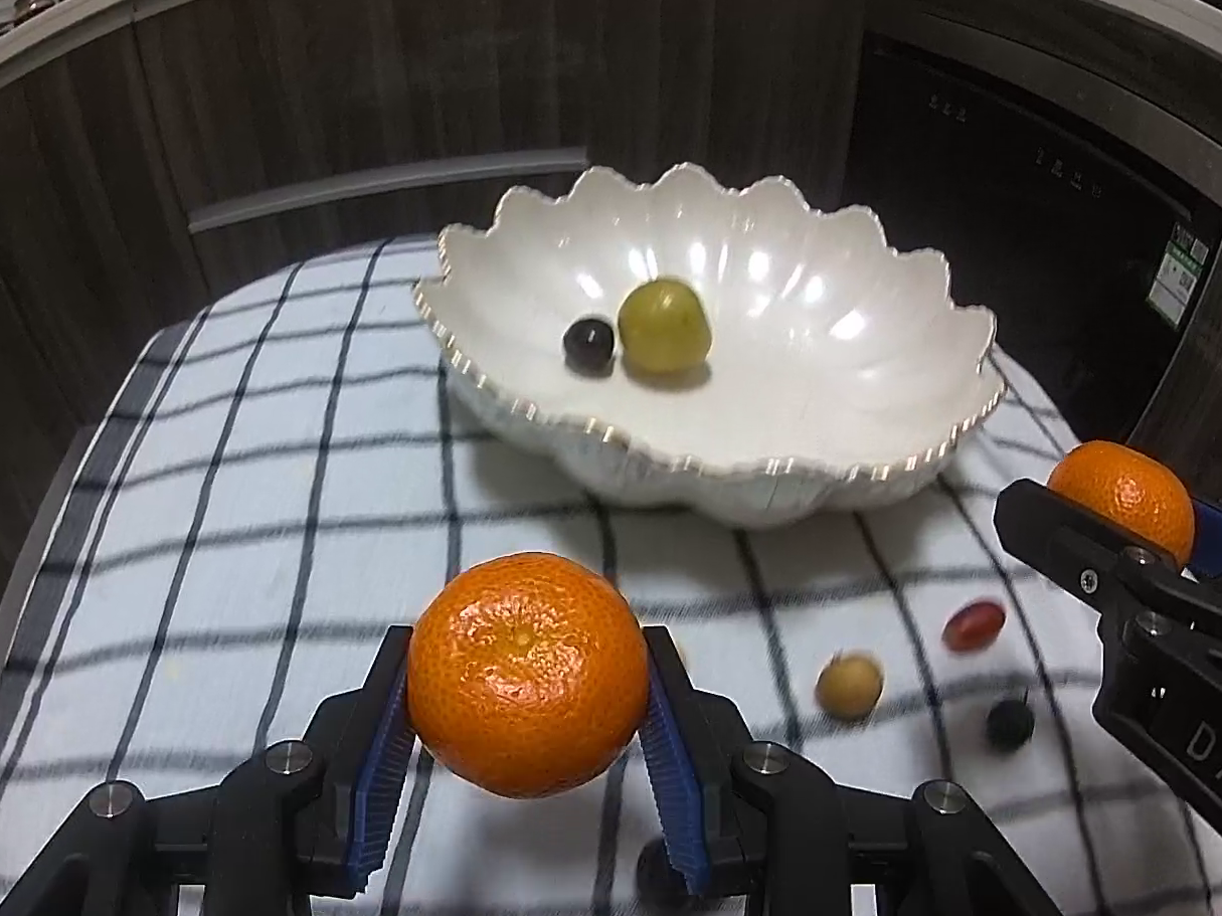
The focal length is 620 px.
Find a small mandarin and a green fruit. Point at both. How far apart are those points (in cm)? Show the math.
Small mandarin: pixel (524, 683), depth ≈ 8.9 cm
Green fruit: pixel (664, 329), depth ≈ 27.8 cm
Difference in the image plane ≈ 12.1 cm
Depth difference = 27.8 − 8.9 = 18.9 cm
Distance = √(difference in the image plane² + depth difference²) = √(12.1² + 18.9²) = 22.4 cm
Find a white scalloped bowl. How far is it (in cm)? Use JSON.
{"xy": [848, 375], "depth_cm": 30.2}
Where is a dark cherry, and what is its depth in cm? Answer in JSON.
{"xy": [591, 343], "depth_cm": 30.1}
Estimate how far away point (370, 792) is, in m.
0.07
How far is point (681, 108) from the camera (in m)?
0.73
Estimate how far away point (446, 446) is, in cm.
29.1
